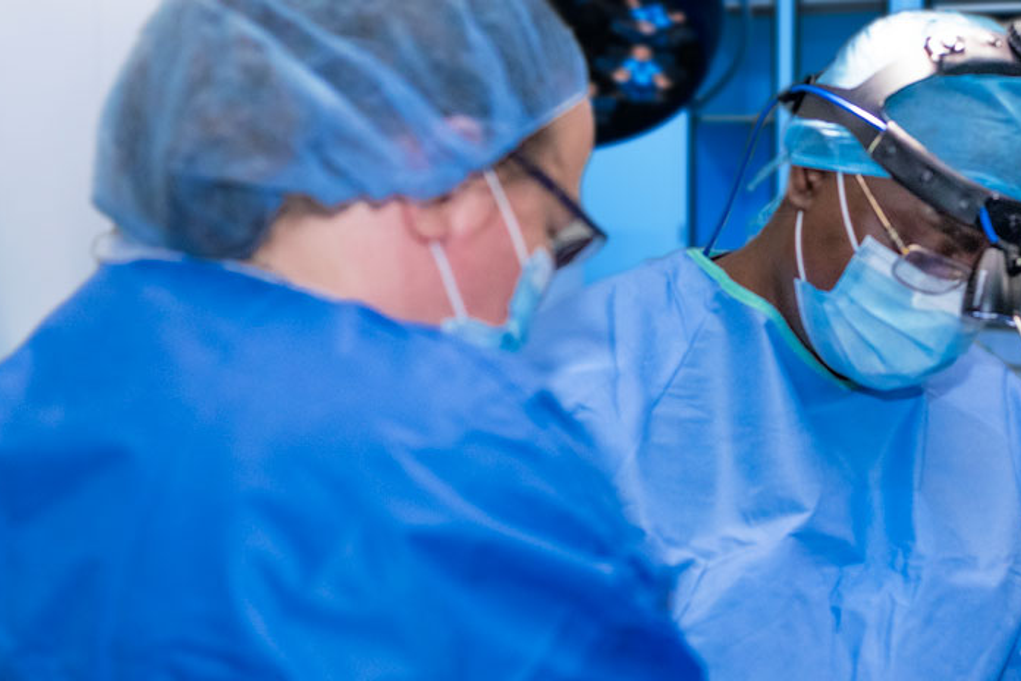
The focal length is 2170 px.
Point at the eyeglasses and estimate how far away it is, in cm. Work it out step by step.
Position in the image: (572, 231)
Edge pixels: (515, 151), (586, 256)
Size in pixels = sqrt((586 - 515)^2 + (256 - 151)^2) = 127 px
True size ≈ 7.7 cm
Distance = focal length * true size / size in pixels = 2170 * 7.7 / 127 = 131.6 cm
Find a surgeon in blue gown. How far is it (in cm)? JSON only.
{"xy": [869, 520], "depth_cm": 165.3}
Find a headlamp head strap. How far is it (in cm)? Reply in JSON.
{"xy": [916, 156], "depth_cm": 158.9}
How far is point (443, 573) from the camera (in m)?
1.112
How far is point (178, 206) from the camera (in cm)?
117.1
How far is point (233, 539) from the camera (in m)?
1.093
